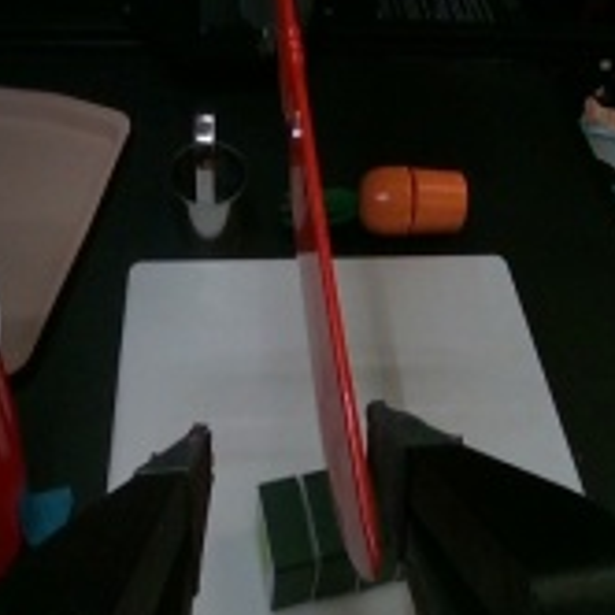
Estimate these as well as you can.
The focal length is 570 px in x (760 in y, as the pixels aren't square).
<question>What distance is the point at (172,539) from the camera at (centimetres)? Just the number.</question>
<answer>10</answer>
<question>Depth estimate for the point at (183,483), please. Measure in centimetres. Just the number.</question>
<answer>11</answer>
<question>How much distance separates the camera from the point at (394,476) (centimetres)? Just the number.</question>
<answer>13</answer>
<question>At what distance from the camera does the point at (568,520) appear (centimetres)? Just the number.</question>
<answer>9</answer>
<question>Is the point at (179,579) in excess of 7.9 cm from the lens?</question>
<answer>Yes</answer>
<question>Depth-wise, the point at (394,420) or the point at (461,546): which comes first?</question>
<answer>point at (461,546)</answer>
